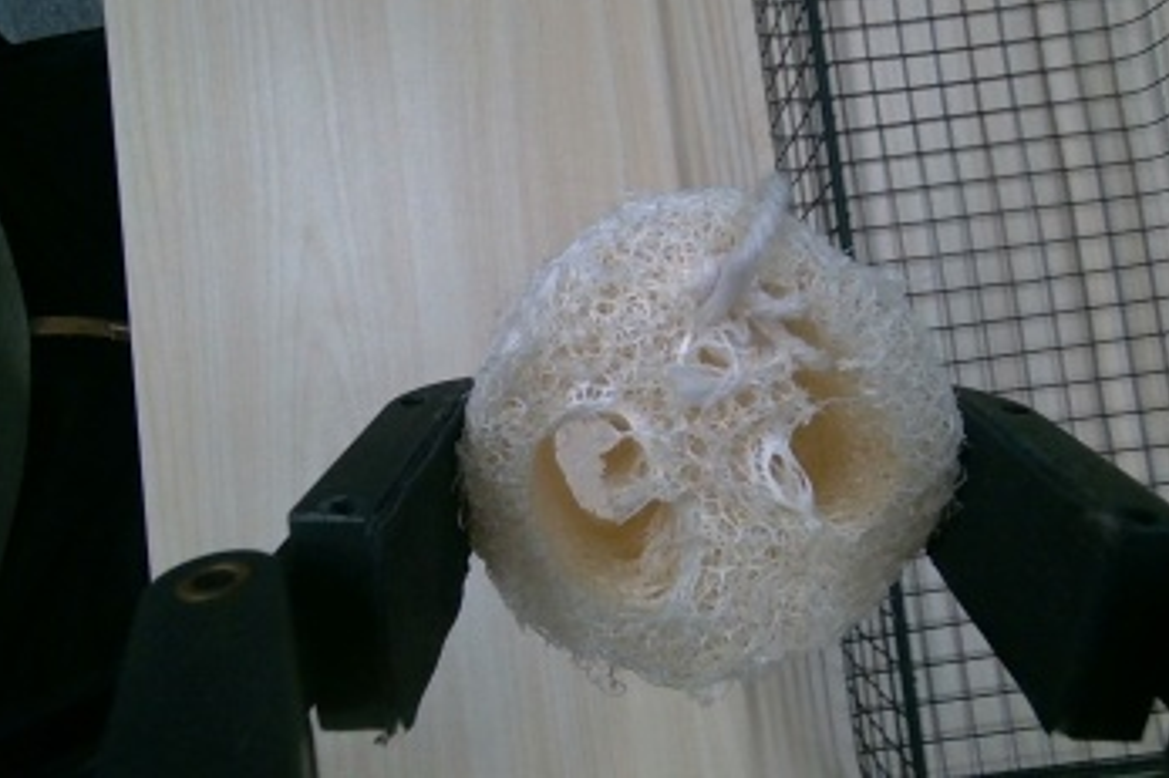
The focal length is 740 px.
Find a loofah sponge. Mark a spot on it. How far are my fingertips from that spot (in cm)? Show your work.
Where the fingertips would meet: pixel (686, 416), depth: about 11.2 cm
Loofah sponge: pixel (712, 439), depth: about 7.3 cm
Ahead = object depth - fingertip depth = 7.3 - 11.2 = -3.9 cm
Right of the fingertips: about -0.1 cm
Down from the fingertips: about 0.0 cm
Total distance = sqrt(ahead^2 + right^2 + down^2) = sqrt((-3.9)^2 + (-0.1)^2 + 0.0^2) = 3.9 cm
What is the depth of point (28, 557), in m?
0.343
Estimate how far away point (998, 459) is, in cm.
7.8
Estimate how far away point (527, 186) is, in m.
0.272
